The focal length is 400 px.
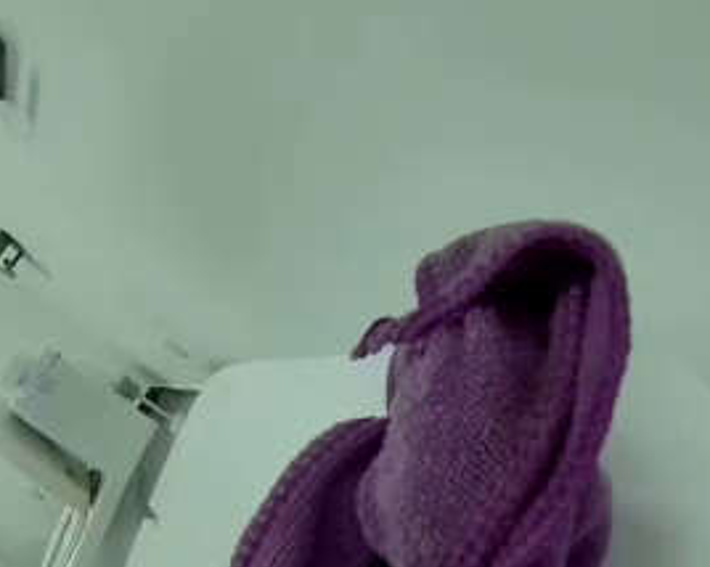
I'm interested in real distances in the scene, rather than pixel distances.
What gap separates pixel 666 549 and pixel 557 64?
0.298m

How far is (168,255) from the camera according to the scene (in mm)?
798

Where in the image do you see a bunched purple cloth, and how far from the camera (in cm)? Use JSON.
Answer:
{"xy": [486, 449], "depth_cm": 7.5}

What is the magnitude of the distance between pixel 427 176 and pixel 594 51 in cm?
18.5

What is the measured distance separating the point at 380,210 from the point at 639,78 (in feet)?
0.930

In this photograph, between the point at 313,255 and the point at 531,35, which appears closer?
the point at 531,35

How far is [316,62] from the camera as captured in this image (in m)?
0.360

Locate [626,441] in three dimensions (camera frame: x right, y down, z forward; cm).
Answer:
(8.6, 4.8, 10.2)

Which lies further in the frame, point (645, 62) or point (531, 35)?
point (531, 35)

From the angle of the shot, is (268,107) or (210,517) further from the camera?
(268,107)

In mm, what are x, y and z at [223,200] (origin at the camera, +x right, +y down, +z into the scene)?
(-179, -115, 587)

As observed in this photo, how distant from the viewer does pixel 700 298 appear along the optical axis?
293 mm

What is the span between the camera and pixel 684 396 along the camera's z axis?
98 millimetres

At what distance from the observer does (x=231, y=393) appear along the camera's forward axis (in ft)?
1.099

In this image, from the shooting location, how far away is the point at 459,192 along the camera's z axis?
1.247 feet

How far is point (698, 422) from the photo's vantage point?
0.089 m

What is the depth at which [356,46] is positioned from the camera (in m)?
0.329

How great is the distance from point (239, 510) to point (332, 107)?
0.337 meters
